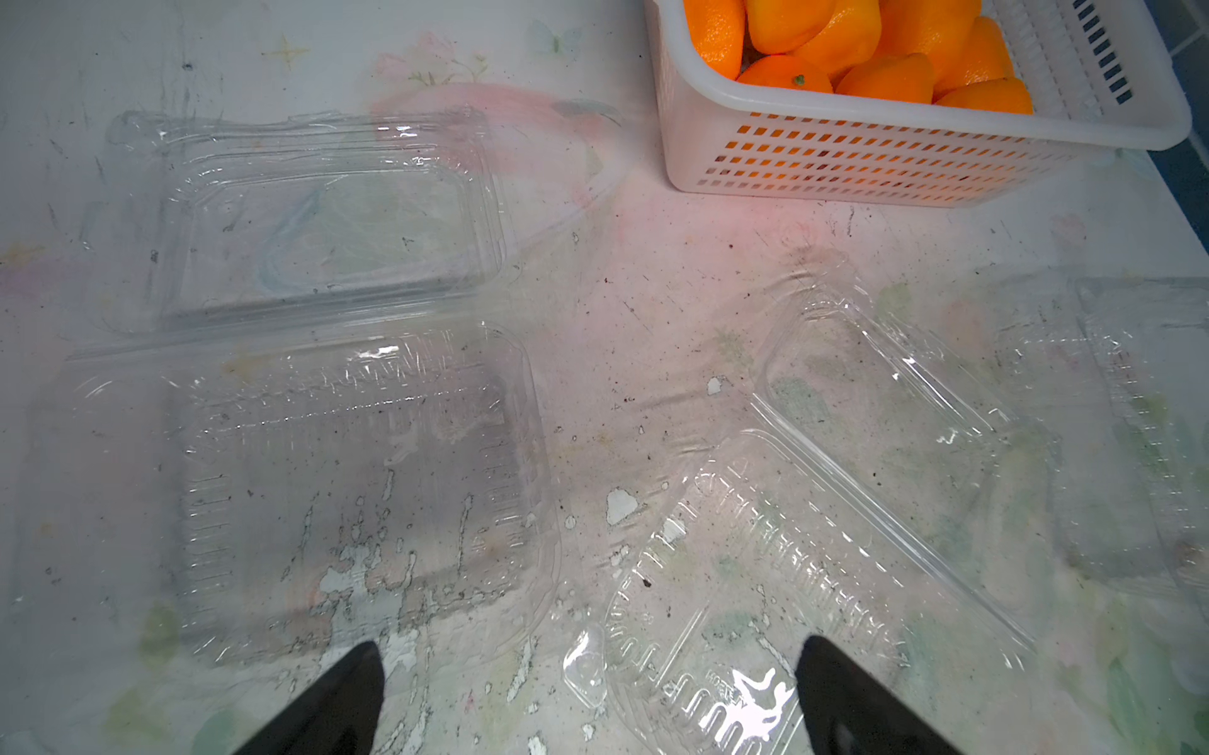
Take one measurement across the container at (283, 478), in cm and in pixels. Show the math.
True span ≈ 32.2 cm
Edge pixels: (272, 125), (279, 702)
Span in the image = √((279 − 272)² + (702 − 125)²) = 577 px
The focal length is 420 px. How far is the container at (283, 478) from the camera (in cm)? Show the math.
Distance from the camera = focal length × true span ÷ span in the image = 420 × 32.2 ÷ 577 = 23.4 cm
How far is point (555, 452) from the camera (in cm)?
25.9
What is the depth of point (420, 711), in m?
0.217
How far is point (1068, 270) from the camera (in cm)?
36.5
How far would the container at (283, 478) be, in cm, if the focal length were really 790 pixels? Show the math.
Distance from the camera = focal length × true span ÷ span in the image = 790 × 32.2 ÷ 577 = 44.1 cm
